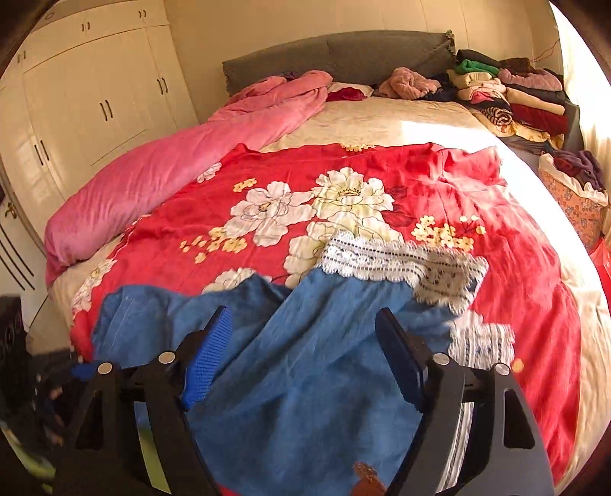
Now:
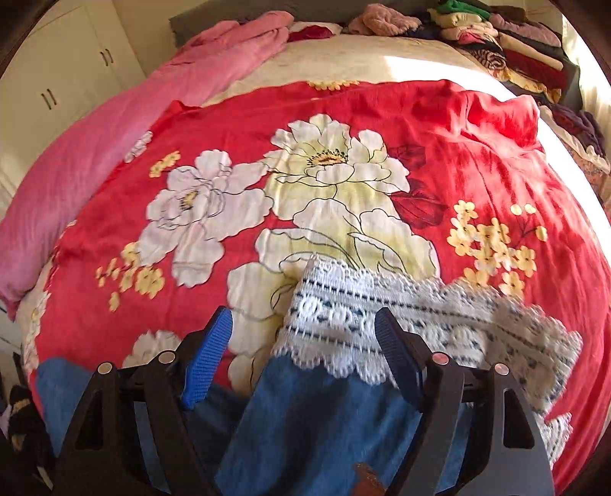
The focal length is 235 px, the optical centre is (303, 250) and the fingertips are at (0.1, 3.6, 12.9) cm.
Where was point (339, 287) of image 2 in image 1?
[347, 242]
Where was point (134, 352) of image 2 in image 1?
[216, 281]
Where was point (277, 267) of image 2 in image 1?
[317, 238]
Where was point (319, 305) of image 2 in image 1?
[337, 249]
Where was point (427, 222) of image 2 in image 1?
[400, 224]
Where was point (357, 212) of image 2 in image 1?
[361, 217]
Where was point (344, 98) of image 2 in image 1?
[362, 158]
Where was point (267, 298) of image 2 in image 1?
[311, 250]
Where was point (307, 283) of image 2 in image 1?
[333, 240]
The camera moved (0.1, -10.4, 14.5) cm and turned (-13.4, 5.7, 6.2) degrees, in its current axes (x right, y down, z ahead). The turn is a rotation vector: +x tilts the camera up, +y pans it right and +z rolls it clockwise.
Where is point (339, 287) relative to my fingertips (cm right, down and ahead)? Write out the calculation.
In image 1: (347, 242)
Lens distortion: small
With the camera's turn undone = (347, 242) rotated by (13.4, -5.7, -6.2) degrees = (320, 182)
Parallax in y = 182 − 287 = -105 px
Pixels from centre = 182 − 250 = -68 px
Depth = (focal length × move down − pixels from centre × move ahead) ÷ parallax = (235 × (-10.4) − (-68) × 14.5) ÷ (-105) = (-2444 − (-986)) ÷ (-105) = -1458 ÷ (-105) = 13.9 cm
Right of the camera = (x − centre x) × depth ÷ focal length = (339 − 303) × 13.9 ÷ 235 = 2.1 cm
Down from the camera = (y − centre y) × depth ÷ focal length = (287 − 250) × 13.9 ÷ 235 = 2.2 cm
From the fingertips = (right, down, depth) − fingertips = (2.1, 2.2, 13.9) − (0.1, 3.6, 12.9) = (2.0, -1.4, 1.0) cm
Would closing now pinch that exact spot? maybe
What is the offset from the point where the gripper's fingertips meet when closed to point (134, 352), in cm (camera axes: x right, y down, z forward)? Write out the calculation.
In image 1: (216, 281)
Lens distortion: too large to triangulate
Estimated depth ≈ 15.3 cm
Right of the camera ≈ -15.0 cm
Down from the camera ≈ 9.1 cm
From the fingertips = (right, down, depth) − fingertips = (-15.0, 9.1, 15.3) − (0.1, 3.6, 12.9) = (-15.1, 5.5, 2.4) cm
Would closing now pinch that exact spot? no
